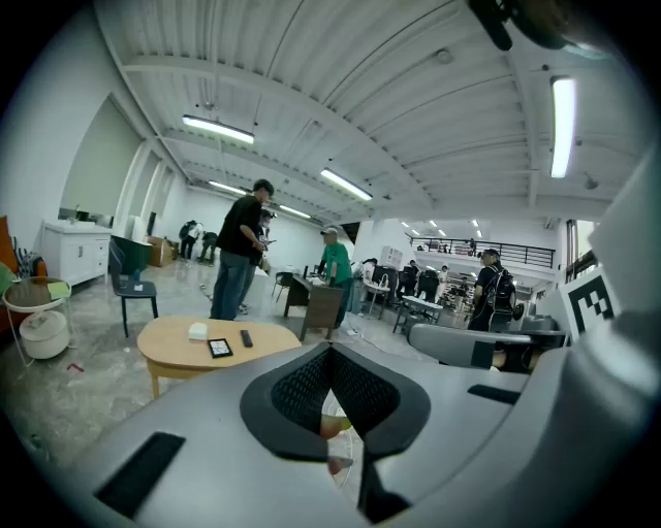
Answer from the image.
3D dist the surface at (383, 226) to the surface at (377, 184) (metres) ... 1.62
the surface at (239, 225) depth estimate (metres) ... 1.45
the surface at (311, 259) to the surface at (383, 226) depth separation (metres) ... 1.72
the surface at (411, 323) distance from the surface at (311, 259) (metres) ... 4.22
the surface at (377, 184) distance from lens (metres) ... 2.95
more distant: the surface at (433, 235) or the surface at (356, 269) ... surface at (433, 235)
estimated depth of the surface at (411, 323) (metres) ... 2.87
